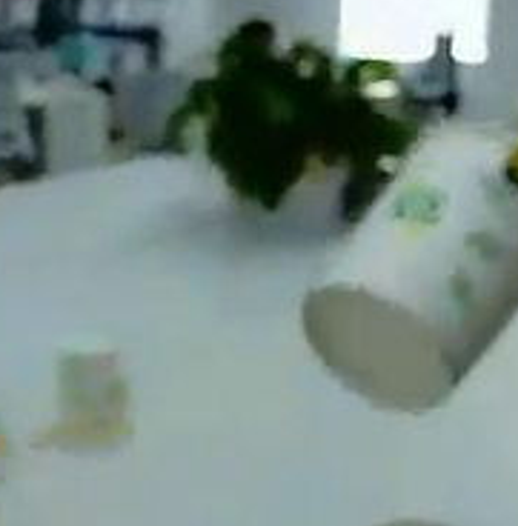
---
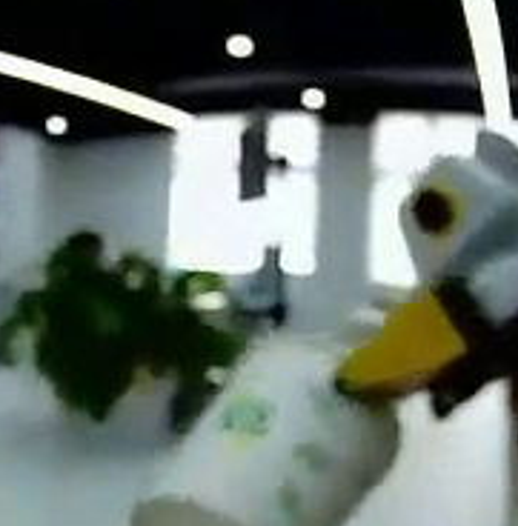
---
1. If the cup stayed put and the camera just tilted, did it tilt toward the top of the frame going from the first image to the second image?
yes
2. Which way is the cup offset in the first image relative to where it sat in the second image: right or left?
right
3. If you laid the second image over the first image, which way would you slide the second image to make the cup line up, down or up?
up
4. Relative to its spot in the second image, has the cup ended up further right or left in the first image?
right
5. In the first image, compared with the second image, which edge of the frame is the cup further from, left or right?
left
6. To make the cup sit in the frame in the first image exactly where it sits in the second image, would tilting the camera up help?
yes
